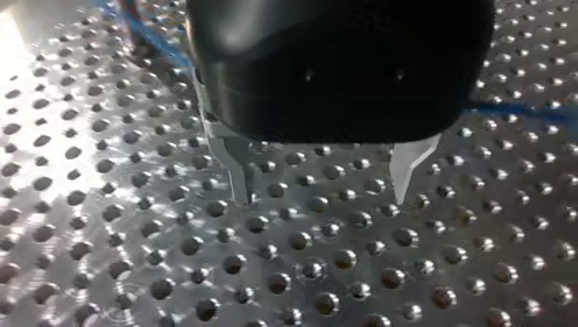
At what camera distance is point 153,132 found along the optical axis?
212 mm

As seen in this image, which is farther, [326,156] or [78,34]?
[78,34]

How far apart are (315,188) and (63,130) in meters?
0.13

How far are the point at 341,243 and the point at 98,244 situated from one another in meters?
0.10

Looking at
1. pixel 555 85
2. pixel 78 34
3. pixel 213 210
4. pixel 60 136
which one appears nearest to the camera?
pixel 213 210

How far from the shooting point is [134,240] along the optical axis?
17.5 cm

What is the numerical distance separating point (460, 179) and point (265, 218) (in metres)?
0.09

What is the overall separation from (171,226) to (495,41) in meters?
0.22

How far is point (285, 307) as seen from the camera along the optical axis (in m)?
0.16

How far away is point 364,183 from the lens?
0.19m

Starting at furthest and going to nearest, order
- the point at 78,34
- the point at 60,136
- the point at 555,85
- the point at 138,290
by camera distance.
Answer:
the point at 78,34, the point at 555,85, the point at 60,136, the point at 138,290

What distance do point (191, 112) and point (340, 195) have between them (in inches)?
3.63

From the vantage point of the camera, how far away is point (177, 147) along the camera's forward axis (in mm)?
206

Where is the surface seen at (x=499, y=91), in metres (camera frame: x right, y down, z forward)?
(0.113, -0.046, 0.228)

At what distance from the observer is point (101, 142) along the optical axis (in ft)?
0.68

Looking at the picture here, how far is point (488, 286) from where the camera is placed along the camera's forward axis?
0.16m

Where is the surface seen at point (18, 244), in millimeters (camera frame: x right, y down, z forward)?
(-115, 29, 174)

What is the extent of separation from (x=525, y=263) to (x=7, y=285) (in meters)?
0.21

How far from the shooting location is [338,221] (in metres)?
0.18

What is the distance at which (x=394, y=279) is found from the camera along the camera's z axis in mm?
165

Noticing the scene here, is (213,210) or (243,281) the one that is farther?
(213,210)

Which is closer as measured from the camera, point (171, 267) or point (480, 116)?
point (171, 267)

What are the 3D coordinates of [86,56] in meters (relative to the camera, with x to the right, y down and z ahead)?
(-0.124, -0.072, 0.249)
